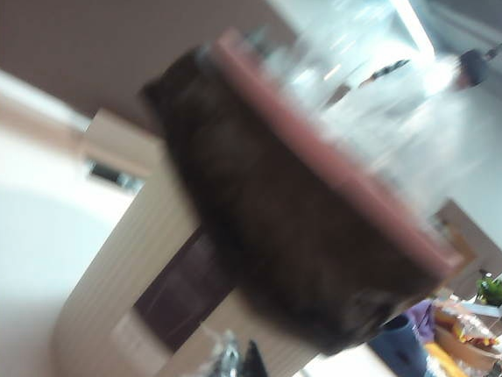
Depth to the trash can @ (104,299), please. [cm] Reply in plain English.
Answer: Looking through the camera, the trash can @ (104,299) is about 29.7 centimetres away.
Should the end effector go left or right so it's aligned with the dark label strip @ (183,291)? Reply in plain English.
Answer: Measured against the claw, the dark label strip @ (183,291) lies left.
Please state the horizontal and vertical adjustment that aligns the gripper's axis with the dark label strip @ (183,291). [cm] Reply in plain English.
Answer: The in-plane displacement from the gripper axis to the dark label strip @ (183,291) amounts to 5.5 centimetres to the left and 10.3 centimetres down.
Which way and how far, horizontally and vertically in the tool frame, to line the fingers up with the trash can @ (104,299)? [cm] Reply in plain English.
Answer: The in-plane displacement from the gripper axis to the trash can @ (104,299) amounts to 12.2 centimetres to the left and 13.2 centimetres down.
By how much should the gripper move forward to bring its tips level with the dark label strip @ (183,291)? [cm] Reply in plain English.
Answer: Projected onto the approach axis, the distance from the fingertips to the dark label strip @ (183,291) comes to 13.4 centimetres.
